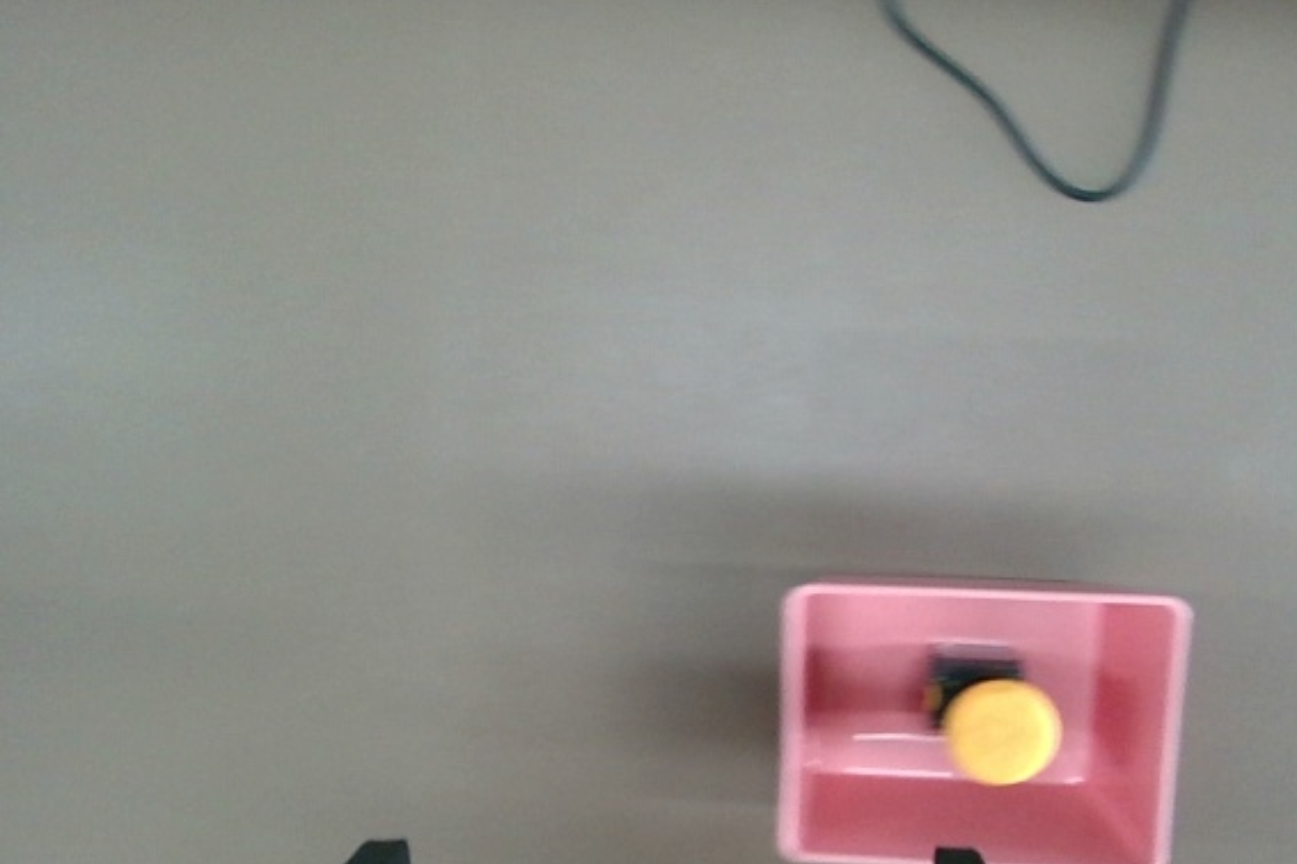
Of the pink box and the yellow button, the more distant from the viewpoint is the pink box.
